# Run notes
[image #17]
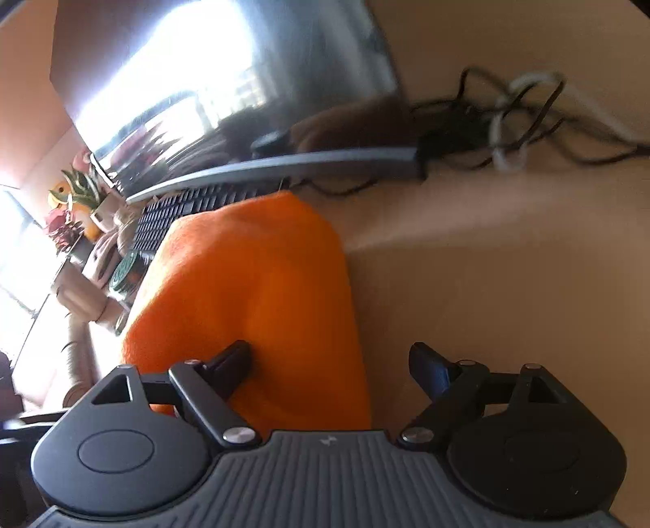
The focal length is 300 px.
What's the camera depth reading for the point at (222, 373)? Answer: 0.101 meters
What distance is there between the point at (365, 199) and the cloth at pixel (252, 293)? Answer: 0.201 meters
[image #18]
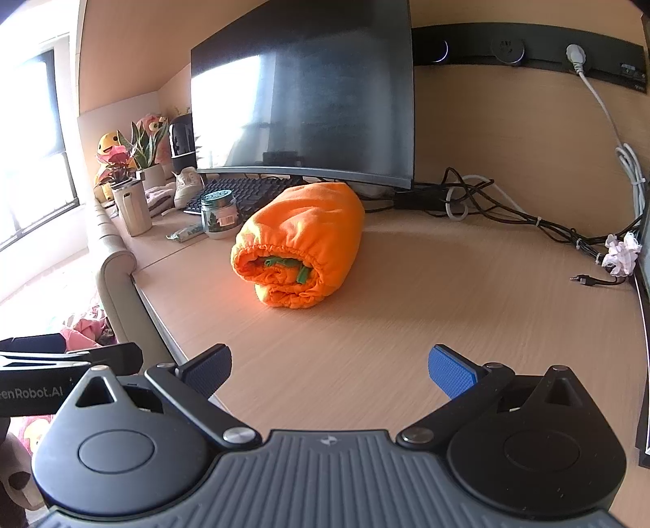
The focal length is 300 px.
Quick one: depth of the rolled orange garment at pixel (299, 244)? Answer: 0.279 meters
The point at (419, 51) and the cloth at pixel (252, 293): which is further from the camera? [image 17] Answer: The point at (419, 51)
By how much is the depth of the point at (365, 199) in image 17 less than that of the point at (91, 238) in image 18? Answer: 0.275 meters
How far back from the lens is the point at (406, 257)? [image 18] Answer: 0.379 meters
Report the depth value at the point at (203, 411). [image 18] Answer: 0.060 meters
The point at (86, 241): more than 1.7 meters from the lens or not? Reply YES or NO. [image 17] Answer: NO
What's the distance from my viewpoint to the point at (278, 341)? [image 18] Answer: 0.268 meters
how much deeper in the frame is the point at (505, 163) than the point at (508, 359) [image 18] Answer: 0.276 meters
